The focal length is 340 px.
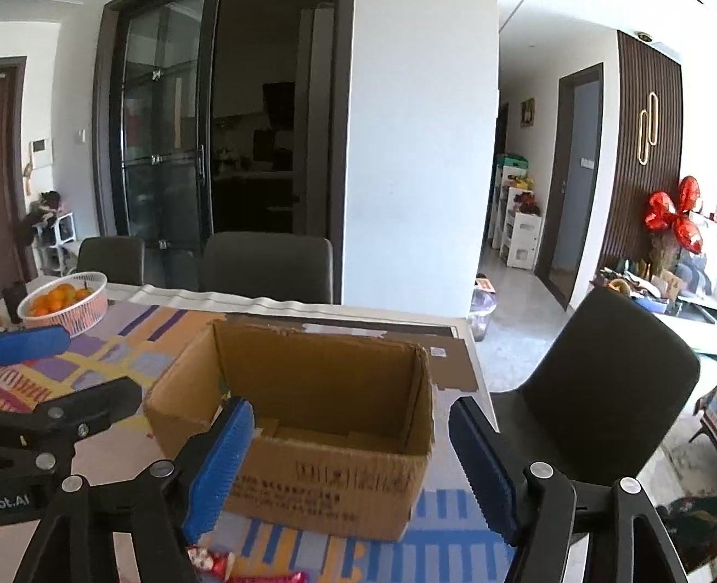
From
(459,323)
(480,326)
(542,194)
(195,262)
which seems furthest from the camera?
(542,194)

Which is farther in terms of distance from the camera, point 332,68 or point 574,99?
point 574,99

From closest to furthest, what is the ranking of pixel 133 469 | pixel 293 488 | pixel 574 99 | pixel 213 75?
pixel 293 488 < pixel 133 469 < pixel 213 75 < pixel 574 99

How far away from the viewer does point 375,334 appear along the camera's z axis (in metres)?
0.65

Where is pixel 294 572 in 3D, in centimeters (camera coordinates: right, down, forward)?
(-5.8, 26.1, 23.1)

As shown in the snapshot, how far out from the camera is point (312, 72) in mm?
1365

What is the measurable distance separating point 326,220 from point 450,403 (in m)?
1.26

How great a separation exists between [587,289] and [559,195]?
1.31 metres

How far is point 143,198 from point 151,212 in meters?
0.11

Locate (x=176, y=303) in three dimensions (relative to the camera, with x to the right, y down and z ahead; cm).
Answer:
(-42.6, 2.5, 71.1)

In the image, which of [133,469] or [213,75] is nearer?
[133,469]

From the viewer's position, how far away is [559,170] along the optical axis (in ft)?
9.34

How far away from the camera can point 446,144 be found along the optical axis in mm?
1255

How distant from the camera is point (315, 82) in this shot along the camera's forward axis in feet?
4.49

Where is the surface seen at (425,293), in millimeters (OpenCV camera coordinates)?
(305, 10, 1524)

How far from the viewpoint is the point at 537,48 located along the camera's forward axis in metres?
2.27

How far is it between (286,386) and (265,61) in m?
2.06

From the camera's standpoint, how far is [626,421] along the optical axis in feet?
1.48

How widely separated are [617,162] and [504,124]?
298.2cm

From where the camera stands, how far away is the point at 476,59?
1.08 m

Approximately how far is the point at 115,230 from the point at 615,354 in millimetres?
2460

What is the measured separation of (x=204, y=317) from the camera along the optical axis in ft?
2.18

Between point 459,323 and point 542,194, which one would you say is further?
point 542,194
